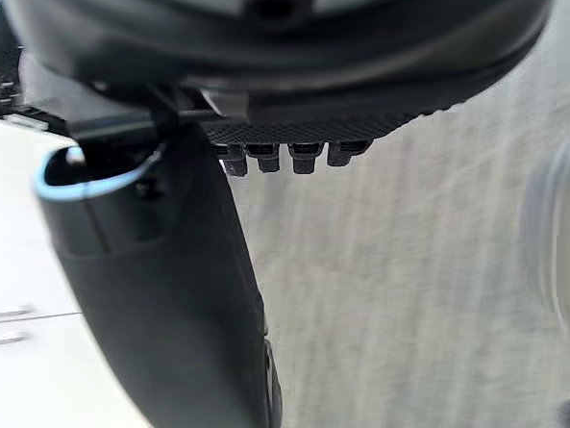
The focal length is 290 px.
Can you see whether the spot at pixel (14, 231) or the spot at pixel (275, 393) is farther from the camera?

My answer is the spot at pixel (14, 231).

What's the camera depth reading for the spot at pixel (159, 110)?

I'd say 5.4 cm.

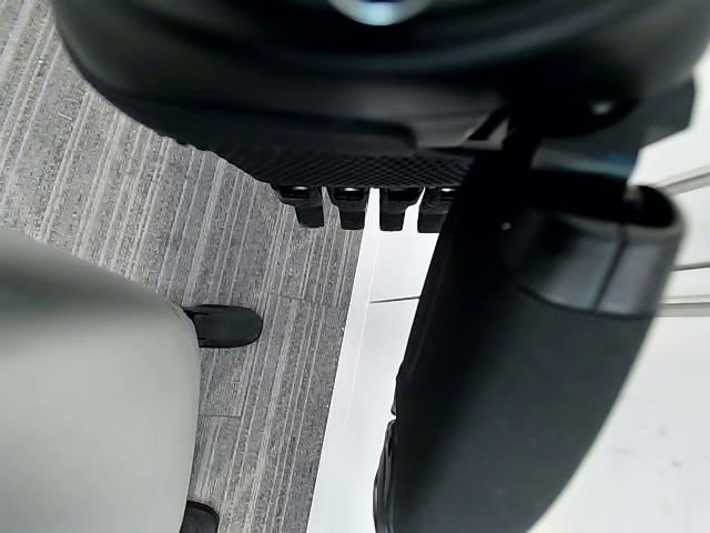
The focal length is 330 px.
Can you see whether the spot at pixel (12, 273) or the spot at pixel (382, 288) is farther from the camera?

My answer is the spot at pixel (382, 288).

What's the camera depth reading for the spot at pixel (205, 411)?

I'd say 54.0 cm.

